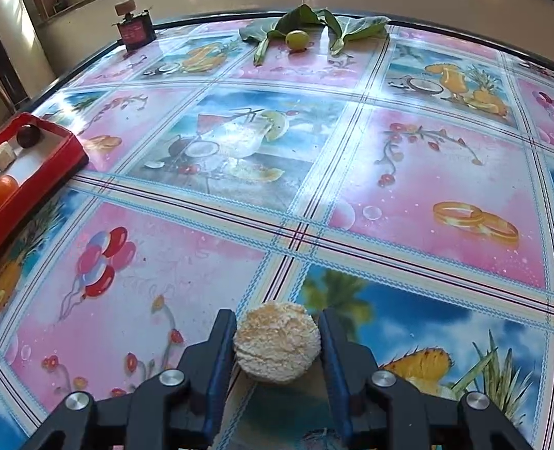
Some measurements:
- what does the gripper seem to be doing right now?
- gripping a round beige item
- What is the distance between the camera and the spot at pixel (145, 23)?
- The camera depth at the spot at pixel (145, 23) is 39.4 centimeters.
- So which is further, the spot near (277, 348) or the spot at pixel (345, 22)?
- Seen from the camera, of the spot near (277, 348) and the spot at pixel (345, 22) the further one is the spot at pixel (345, 22).
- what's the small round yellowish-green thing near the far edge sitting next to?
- It's next to some green leaves.
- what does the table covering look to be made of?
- shiny plastic or vinyl
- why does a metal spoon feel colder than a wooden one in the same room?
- Metal conducts heat away from your hand faster than wood does.
